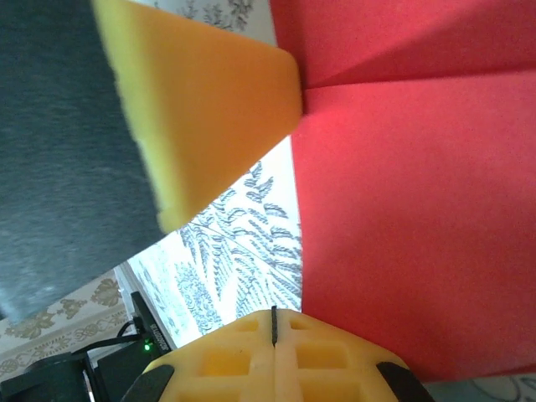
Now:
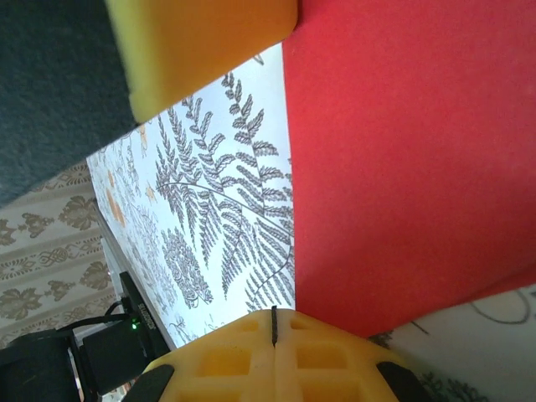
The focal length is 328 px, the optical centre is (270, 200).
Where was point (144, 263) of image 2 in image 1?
[156, 287]
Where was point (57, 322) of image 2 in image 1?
[69, 340]
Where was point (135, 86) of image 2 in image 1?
[163, 207]
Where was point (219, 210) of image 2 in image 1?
[232, 255]
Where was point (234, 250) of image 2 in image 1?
[247, 293]
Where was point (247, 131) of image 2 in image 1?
[258, 191]
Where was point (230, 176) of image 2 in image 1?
[242, 227]
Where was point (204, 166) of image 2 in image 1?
[217, 213]
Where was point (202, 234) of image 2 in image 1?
[215, 273]
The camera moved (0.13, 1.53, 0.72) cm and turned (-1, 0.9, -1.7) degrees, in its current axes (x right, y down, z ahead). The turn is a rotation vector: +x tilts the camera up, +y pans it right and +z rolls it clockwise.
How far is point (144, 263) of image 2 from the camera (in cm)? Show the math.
In image 1: (156, 287)
Lens distortion: small
With the camera's turn undone = (156, 287) rotated by (1, -0.9, 1.7) degrees = (148, 278)
Shift in y = 278 - 263 = 15 px
Pixels from centre = 278 - 200 = 78 px
Depth = (focal length * move down - pixels from centre * move ahead) / shift = (328 * 1.53 - 78 * 0.72) / 15 = (501.84 - 56.16) / 15 = 445.68 / 15 = 29.7 cm
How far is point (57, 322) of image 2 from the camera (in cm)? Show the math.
In image 1: (69, 340)
Lens distortion: small
With the camera's turn undone = (69, 340) rotated by (1, -0.9, 1.7) degrees = (59, 329)
Shift in y = 329 - 322 = 7 px, too small to triangulate
Depth by eye ~ 63.5 cm
